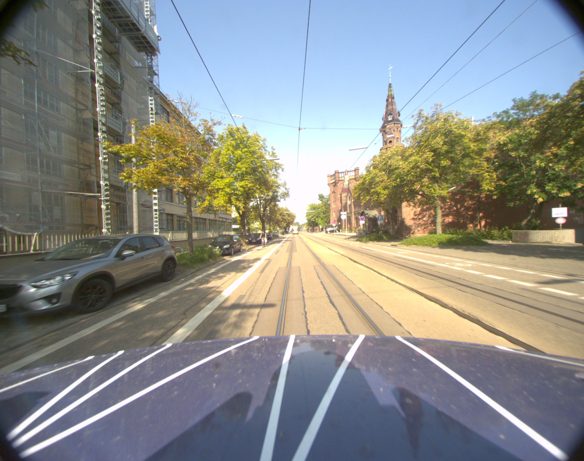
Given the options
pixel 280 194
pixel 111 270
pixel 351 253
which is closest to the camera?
pixel 111 270

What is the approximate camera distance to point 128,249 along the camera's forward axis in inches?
229

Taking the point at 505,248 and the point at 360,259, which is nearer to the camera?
the point at 360,259

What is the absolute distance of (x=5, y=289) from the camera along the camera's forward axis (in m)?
3.53

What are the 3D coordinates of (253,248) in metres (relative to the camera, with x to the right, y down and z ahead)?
(-4.03, 1.57, 20.80)

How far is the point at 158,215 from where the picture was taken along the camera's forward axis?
20653mm

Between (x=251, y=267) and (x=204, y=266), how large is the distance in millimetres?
2429

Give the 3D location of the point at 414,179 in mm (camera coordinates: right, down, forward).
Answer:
(9282, -4096, 15675)

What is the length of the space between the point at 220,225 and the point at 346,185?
37.6 metres

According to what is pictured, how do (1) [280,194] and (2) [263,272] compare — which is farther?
(1) [280,194]

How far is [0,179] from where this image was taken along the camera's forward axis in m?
10.3

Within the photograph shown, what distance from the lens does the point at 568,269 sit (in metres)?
7.06

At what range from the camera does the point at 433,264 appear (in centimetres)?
897

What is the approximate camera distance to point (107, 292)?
15.4 feet

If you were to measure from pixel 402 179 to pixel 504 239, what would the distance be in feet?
31.5

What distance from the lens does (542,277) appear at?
6477 millimetres

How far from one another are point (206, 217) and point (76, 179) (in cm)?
2856

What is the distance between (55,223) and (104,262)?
11.5 metres

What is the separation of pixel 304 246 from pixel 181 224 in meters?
23.7

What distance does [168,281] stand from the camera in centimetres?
712

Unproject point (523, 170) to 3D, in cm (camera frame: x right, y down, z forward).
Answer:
(2073, -561, 1843)

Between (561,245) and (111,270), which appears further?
(561,245)

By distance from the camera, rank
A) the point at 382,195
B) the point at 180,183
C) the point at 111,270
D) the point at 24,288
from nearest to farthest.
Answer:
the point at 24,288
the point at 111,270
the point at 180,183
the point at 382,195
